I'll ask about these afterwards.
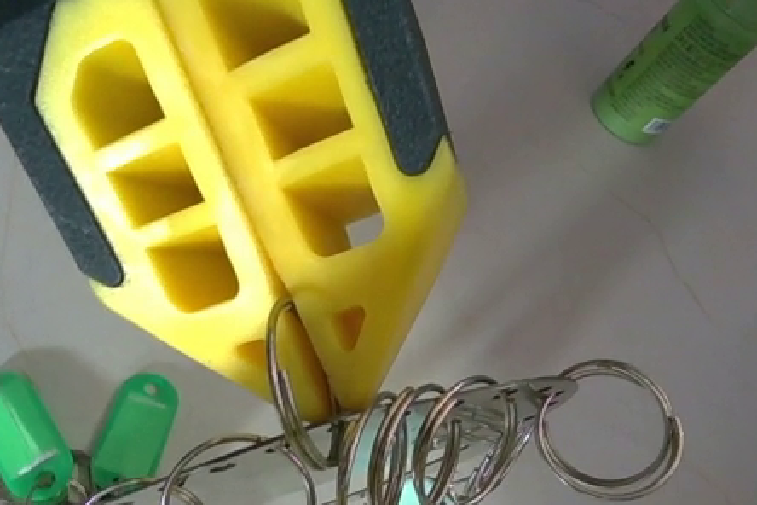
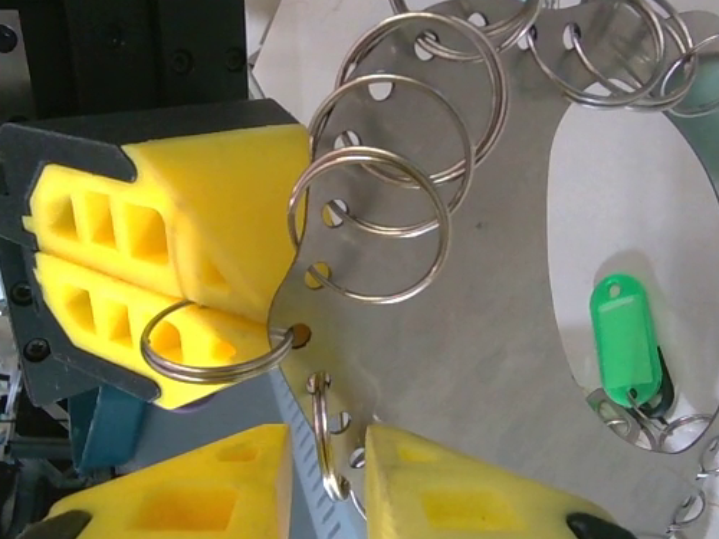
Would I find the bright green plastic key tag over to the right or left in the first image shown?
Left.

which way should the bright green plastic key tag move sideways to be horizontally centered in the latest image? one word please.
Left.

